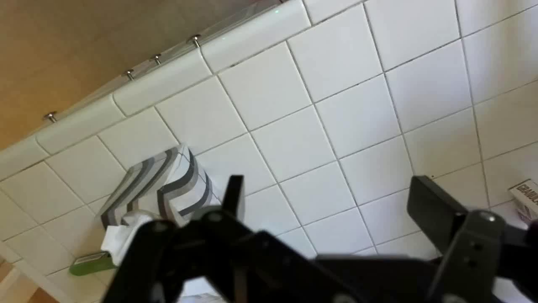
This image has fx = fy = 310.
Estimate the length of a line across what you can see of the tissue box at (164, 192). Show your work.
Physical span: about 16.6 cm
Edge pixels: (101, 222), (205, 173)
Span in pixels = sqrt((205 - 101)^2 + (222 - 173)^2) = 115 px
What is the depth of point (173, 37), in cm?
132.6
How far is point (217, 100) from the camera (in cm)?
47.0
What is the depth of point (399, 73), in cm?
45.5
